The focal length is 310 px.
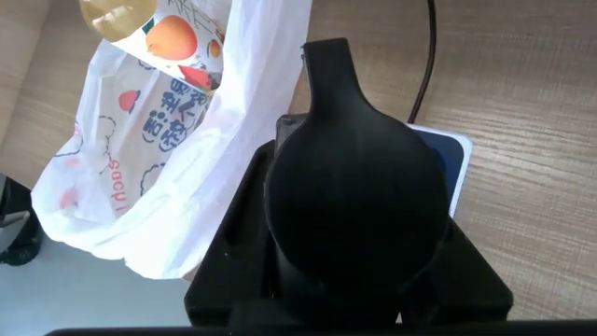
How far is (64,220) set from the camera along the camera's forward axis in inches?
11.32

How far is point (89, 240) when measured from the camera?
27.8cm

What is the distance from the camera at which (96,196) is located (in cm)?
33.1

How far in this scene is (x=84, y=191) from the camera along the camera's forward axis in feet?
1.063

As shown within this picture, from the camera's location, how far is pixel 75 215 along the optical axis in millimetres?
300

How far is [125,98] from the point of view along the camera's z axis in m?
0.375
